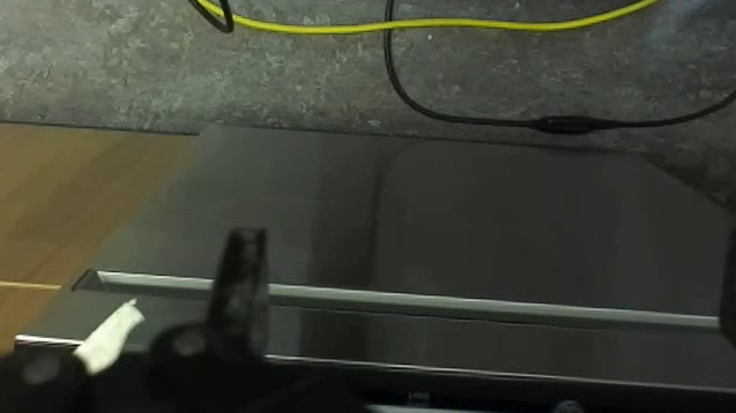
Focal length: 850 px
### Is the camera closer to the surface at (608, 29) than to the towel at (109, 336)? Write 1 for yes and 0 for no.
0

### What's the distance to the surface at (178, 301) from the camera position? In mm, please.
It's about 545 millimetres away.

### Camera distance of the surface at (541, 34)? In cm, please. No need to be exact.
121 centimetres from the camera.

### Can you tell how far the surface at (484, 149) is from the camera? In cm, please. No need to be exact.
It's 110 centimetres away.

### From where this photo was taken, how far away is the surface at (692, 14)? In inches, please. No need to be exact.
48 inches.

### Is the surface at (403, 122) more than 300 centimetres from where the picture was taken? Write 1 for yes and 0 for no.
0

